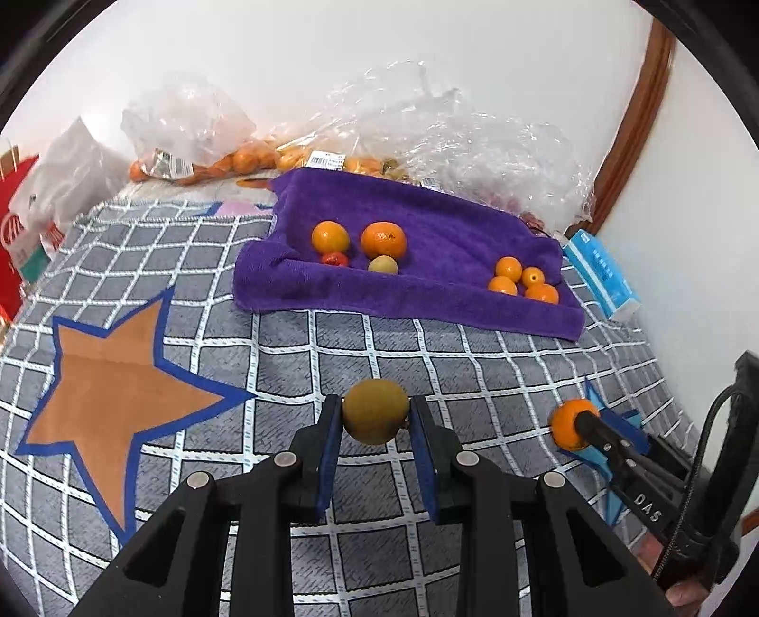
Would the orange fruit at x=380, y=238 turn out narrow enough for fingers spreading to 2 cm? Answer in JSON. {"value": false}
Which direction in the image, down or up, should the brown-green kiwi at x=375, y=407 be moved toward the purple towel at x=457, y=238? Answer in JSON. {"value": "up"}
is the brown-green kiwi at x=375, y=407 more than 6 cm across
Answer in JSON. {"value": false}
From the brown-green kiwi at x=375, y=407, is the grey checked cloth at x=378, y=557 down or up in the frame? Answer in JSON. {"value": "down"}
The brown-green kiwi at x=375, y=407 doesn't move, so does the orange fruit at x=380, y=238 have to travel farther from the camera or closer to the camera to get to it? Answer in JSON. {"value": "closer"}
